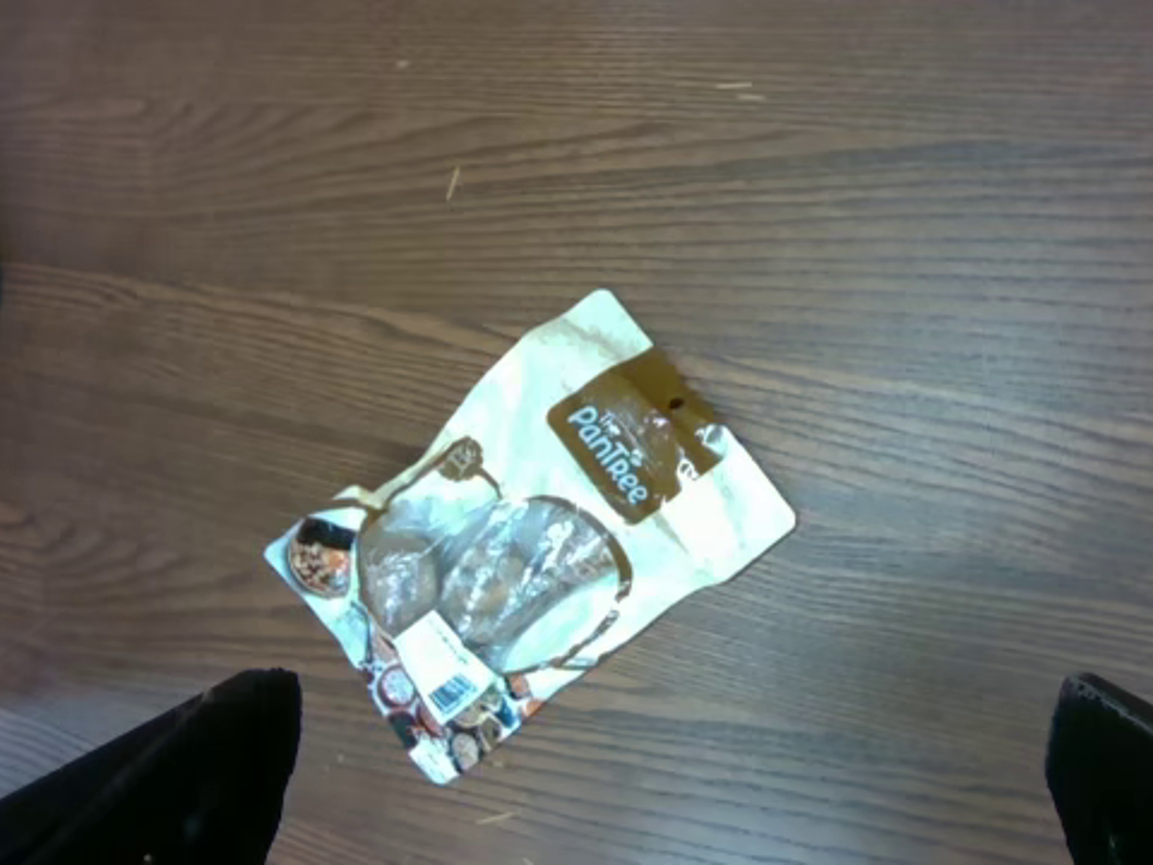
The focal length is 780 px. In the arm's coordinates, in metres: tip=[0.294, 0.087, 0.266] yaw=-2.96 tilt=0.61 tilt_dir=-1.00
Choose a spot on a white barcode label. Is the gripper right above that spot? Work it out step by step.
White barcode label: pixel (452, 676)
Going straight down, the gripper lands at: (824, 578)
Error right in the picture ≈ -0.180 m
Error up in the picture ≈ -0.051 m
Picture right, in the arm's axes = (cos(yaw), sin(yaw)) = (cos(-2.96), sin(-2.96)) = (-0.984, -0.181)
Picture up, in the arm's axes = (-sin(yaw), cos(yaw)) = (0.181, -0.984)
Move = error right × picture right + error up × picture up = -0.180 × (-0.984, -0.181) + (-0.051) × (0.181, -0.984) = (0.168, 0.083) m
Target = tip + move = (0.294, 0.087) + (0.168, 0.083) = (0.462, 0.170) m
Distance to move = √(0.168² + 0.083²) = 0.187 m
Lined up (within 0.02 m)? 0.187 ≥ 0.02, so no
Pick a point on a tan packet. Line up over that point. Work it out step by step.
Tan packet: pixel (587, 503)
Going straight down, the gripper lands at: (824, 578)
Error right in the picture ≈ -0.108 m
Error up in the picture ≈ 0.034 m
Picture right, in the arm's axes = (cos(yaw), sin(yaw)) = (cos(-2.96), sin(-2.96)) = (-0.984, -0.181)
Picture up, in the arm's axes = (-sin(yaw), cos(yaw)) = (0.181, -0.984)
Move = error right × picture right + error up × picture up = -0.108 × (-0.984, -0.181) + 0.034 × (0.181, -0.984) = (0.112, -0.014) m
Target = tip + move = (0.294, 0.087) + (0.112, -0.014) = (0.406, 0.073) m
Distance to move = √(0.112² + (-0.014)²) = 0.113 m
Already lined up (within 0.02 m)? 0.113 ≥ 0.02, so no
